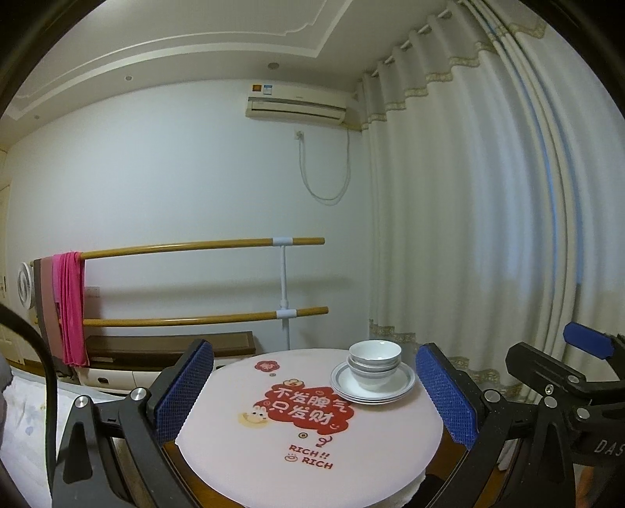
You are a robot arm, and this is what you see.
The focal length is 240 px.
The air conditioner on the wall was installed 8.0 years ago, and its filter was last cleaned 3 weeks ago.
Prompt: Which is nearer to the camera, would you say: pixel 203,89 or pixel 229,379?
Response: pixel 229,379

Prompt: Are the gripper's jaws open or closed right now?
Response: They are open.

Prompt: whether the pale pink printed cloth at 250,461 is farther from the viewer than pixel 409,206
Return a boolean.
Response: false

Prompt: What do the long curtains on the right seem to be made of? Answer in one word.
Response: Fabric

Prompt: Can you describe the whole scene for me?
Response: This is an indoor room with pale walls, long light-coloured curtains and an air conditioner mounted high on the wall. A round table with a pale pink top printed with red Chinese characters stands in the middle, holding white bowls stacked on plates. Behind it are two horizontal wooden bars with pink and brownish cloths hanging at one end, and the gripper's jaws are visible in the foreground.

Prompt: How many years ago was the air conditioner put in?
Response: The air conditioner was installed 8.0 years ago.

